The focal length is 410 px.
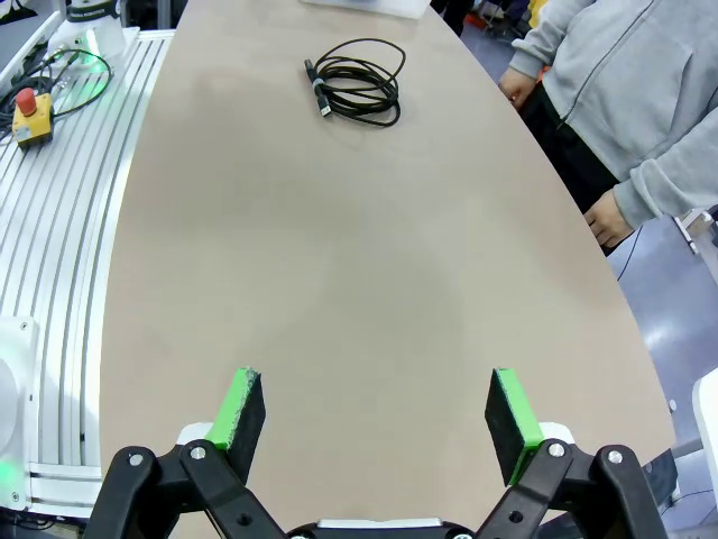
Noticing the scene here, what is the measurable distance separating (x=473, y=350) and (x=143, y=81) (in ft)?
2.634

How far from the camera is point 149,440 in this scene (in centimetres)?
26.0

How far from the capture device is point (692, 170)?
18.69 inches

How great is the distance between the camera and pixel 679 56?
0.436 meters

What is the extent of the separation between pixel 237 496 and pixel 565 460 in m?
0.078

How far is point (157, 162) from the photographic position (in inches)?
15.82

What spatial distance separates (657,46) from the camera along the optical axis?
18.16 inches

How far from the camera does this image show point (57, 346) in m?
0.400

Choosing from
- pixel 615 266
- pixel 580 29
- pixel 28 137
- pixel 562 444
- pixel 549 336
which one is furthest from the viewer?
pixel 615 266

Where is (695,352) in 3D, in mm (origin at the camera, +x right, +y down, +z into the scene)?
(1866, 412, 1717)

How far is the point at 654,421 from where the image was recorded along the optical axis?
1.235 feet

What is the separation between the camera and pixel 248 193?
0.406 m

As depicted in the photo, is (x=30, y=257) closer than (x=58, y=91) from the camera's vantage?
Yes

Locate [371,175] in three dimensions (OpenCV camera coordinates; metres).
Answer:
(0.012, -0.119, 0.464)

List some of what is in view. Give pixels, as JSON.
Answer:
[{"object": "cable", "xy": [357, 82]}]

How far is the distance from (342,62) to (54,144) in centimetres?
53.7

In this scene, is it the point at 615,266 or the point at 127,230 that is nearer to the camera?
the point at 127,230

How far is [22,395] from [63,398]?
56 mm
